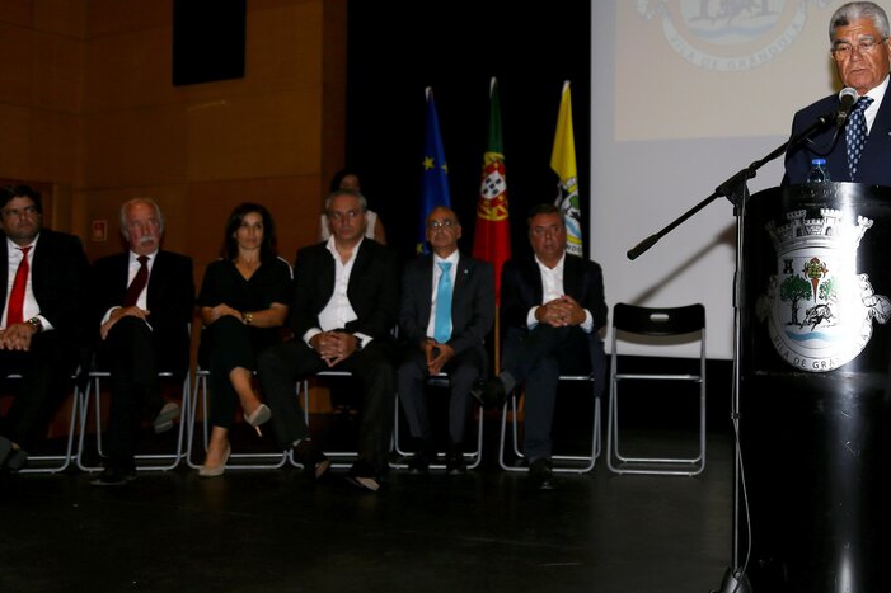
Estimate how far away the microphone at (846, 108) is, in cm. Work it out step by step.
Edge pixels: (855, 89), (837, 124)
Physical span across the line of sight ≈ 8.0 cm
Apparent span = √((855 − 837)² + (124 − 89)²) = 39 px
Focal length ≈ 1000 px
Depth = focal length × physical span ÷ apparent span = 1000 × 8.0 ÷ 39 = 205.1 cm
